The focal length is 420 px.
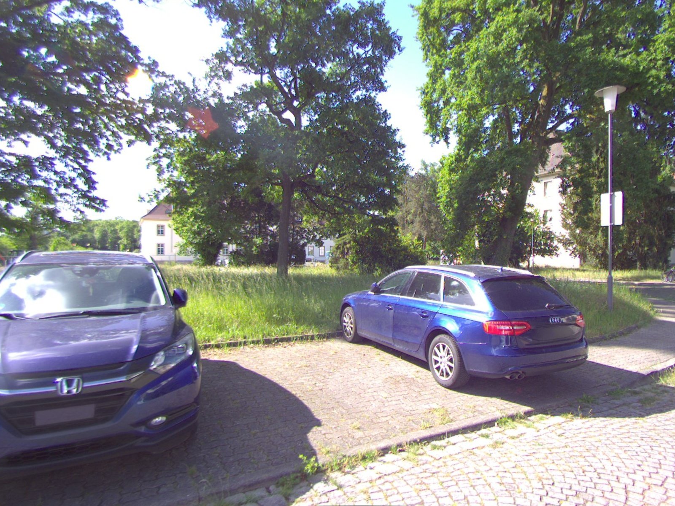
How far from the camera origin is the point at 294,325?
26.7 feet

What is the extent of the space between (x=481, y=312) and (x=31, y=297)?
214 inches

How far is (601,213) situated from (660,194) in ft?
102

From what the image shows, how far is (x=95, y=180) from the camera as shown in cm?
2632

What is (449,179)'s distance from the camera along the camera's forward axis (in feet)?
89.4

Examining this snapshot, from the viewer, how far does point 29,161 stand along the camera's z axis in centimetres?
2445

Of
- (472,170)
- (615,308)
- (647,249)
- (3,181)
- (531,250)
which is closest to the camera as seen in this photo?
(615,308)

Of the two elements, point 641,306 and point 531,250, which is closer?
point 641,306

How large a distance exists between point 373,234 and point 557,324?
2465cm

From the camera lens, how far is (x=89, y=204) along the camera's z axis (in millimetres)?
27164

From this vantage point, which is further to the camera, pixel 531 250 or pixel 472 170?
pixel 531 250

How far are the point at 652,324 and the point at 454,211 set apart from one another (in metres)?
13.2

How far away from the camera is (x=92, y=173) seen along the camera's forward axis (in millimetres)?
24899

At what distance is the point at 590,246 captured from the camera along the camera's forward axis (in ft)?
128

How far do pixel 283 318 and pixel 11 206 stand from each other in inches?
827

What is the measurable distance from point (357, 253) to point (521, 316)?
24.6 meters

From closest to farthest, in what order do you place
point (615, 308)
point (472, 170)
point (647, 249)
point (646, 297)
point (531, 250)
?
point (615, 308) → point (646, 297) → point (472, 170) → point (647, 249) → point (531, 250)

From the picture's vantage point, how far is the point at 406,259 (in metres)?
27.9

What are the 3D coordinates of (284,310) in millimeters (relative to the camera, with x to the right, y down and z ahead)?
(-1068, 1114, 8508)

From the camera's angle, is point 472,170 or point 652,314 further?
point 472,170

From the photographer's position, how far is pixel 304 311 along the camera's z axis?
8737mm

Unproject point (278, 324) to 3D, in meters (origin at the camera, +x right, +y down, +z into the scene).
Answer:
(-1.12, 1.31, 8.03)

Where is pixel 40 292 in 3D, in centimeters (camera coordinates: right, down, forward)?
(-351, 45, 517)
